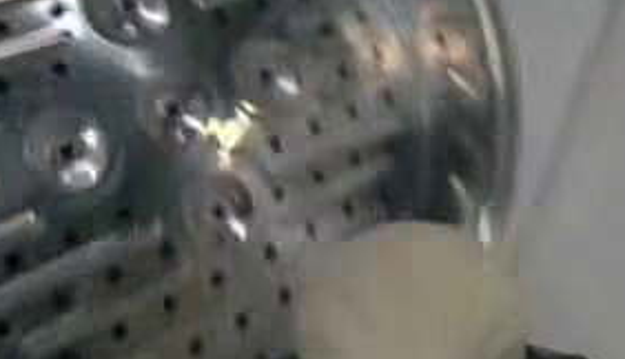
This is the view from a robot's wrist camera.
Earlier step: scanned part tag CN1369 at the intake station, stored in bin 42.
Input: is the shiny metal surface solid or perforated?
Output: It's perforated with lots of small holes.
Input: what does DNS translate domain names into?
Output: IP addresses
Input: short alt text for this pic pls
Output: Blurry shiny metal with holes, beige rounded shape in front
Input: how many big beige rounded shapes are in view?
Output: Just one
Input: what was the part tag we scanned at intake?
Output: CN1369
Input: What's the distance to the spot at pixel (411, 335) from the camera position? (in centimeters)
Output: About 22.3 centimetres.
Input: Need to know if the spot at pixel (109, 240) is further from the camera than the spot at pixel (599, 34). True or false?
Output: False
